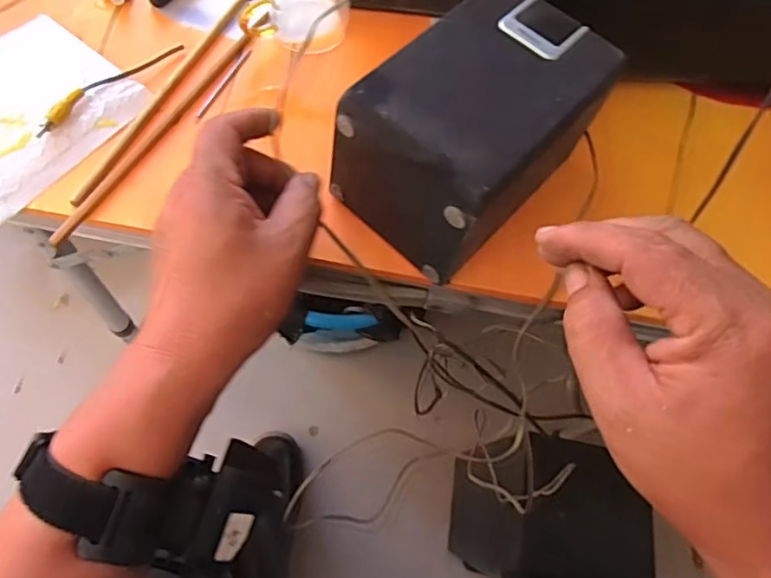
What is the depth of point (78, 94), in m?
0.405
